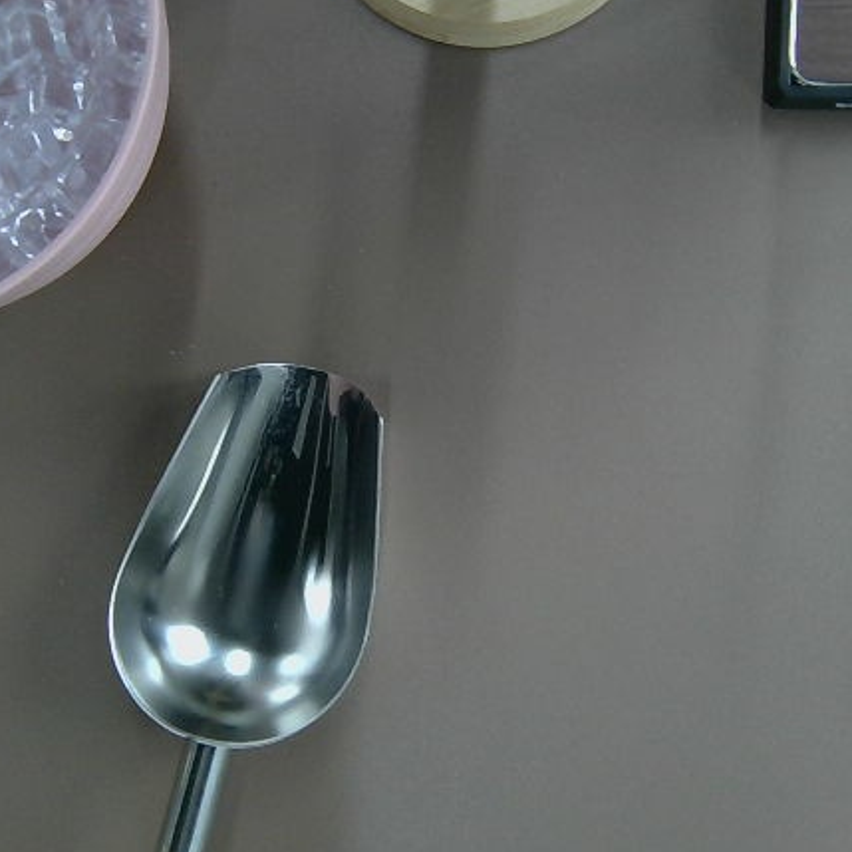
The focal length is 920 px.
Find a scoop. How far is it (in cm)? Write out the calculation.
Location: (245, 586)
Endpoints: (110, 621), (362, 651)
Apparent span = sqrt((362 - 110)^2 + (651 - 621)^2) = 254 px
Real span ≈ 9.7 cm
Distance from the camera = focal length * real span / apparent span = 920 * 9.7 / 254 = 35.1 cm
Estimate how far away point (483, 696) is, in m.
0.390
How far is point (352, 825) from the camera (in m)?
0.392
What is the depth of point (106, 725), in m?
0.393
